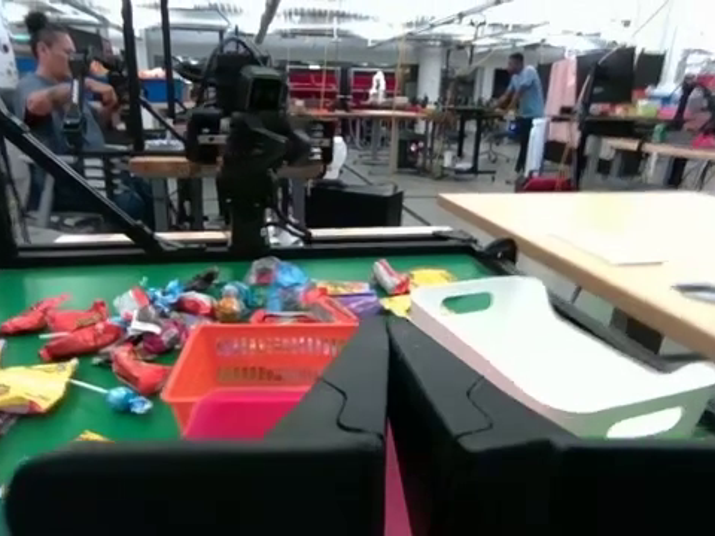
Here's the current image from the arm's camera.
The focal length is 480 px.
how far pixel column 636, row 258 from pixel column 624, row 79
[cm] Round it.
346 cm
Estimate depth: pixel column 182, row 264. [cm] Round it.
72 cm
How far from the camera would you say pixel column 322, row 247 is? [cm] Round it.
76 cm
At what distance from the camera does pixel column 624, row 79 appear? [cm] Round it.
355 cm
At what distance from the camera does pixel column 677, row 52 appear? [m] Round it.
4.62 m
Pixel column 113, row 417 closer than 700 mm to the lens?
yes
